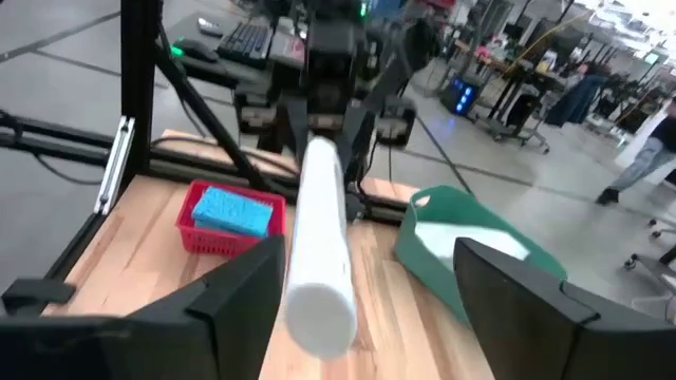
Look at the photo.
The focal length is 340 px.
Camera depth of the small white labelled bottle at (320, 309) relative to the red basket at (203, 241): closer.
In the frame, the small white labelled bottle at (320, 309) relative to the red basket at (203, 241) is on the right.
The vertical direction in the image that takes the gripper toward the small white labelled bottle at (320, 309) is down.
